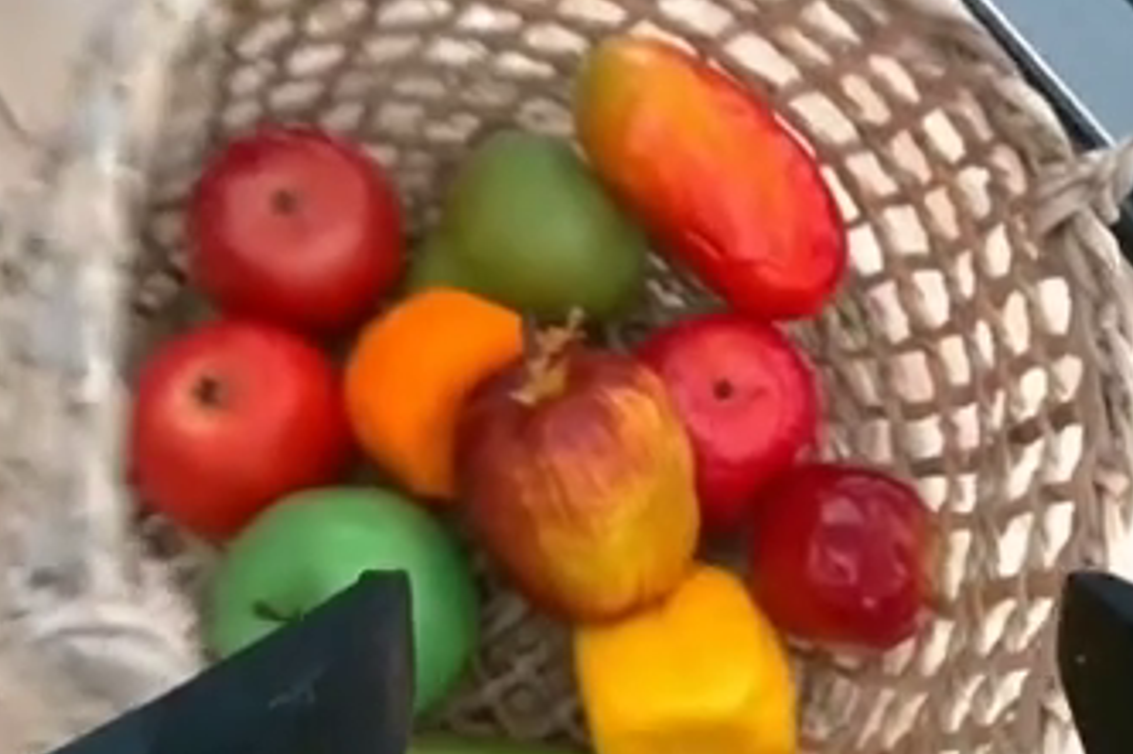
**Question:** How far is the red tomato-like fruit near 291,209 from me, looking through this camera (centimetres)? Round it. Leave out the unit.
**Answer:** 38

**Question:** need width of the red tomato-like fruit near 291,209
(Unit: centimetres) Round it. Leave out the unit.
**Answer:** 7

